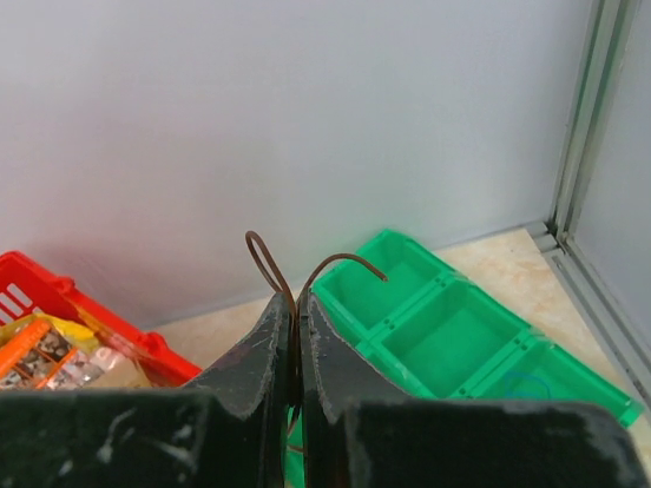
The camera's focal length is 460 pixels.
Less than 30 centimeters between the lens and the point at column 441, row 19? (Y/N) N
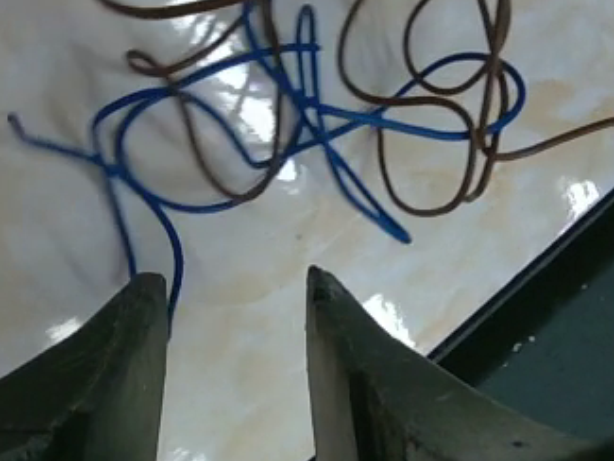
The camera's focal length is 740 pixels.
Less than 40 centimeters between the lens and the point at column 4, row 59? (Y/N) Y
